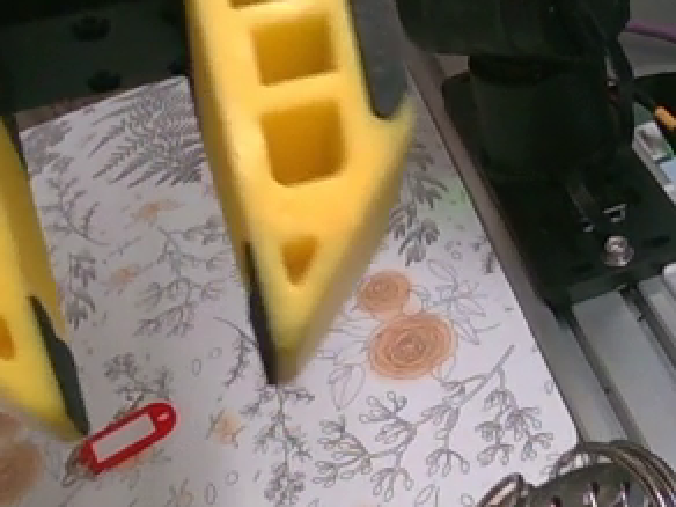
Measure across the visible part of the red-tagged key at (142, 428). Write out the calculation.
Real size ~ 4.7 cm
Edges: (84, 461), (175, 410)
Size in the image = sqrt((175 - 84)**2 + (461 - 410)**2) = 104 px
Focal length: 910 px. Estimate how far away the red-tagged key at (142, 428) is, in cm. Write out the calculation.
Distance = focal length * real size / size in the image = 910 * 4.7 / 104 = 41.1 cm
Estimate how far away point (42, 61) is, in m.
0.160
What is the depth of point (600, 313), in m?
0.388
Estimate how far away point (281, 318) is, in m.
0.116
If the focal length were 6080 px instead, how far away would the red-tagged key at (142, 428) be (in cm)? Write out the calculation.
Distance = focal length * real size / size in the image = 6080 * 4.7 / 104 = 274.8 cm
